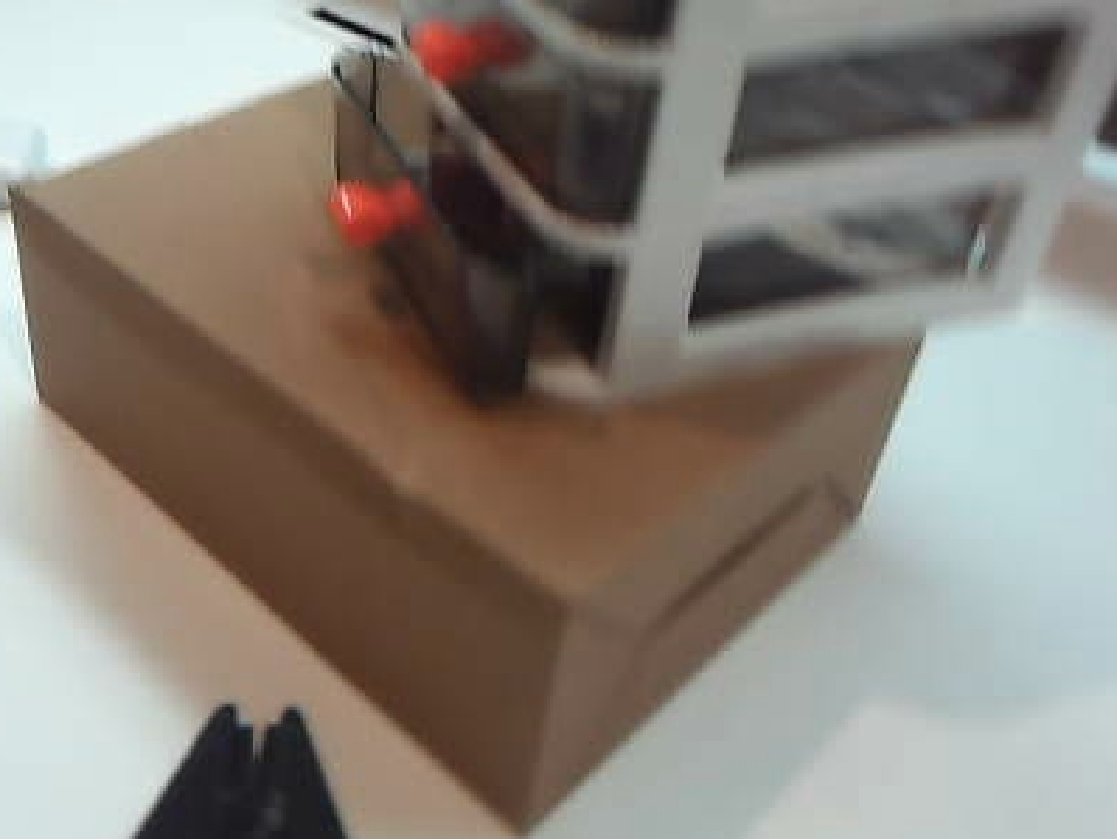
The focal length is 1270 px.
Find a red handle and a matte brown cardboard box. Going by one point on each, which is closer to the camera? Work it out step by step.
Red handle: at (369, 214), depth ≈ 36.0 cm
Matte brown cardboard box: at (517, 571), depth ≈ 29.2 cm
Comparison: 29.2 < 36.0
Answer: matte brown cardboard box
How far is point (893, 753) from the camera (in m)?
0.359
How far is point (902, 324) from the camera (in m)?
0.367
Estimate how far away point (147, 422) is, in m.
0.405
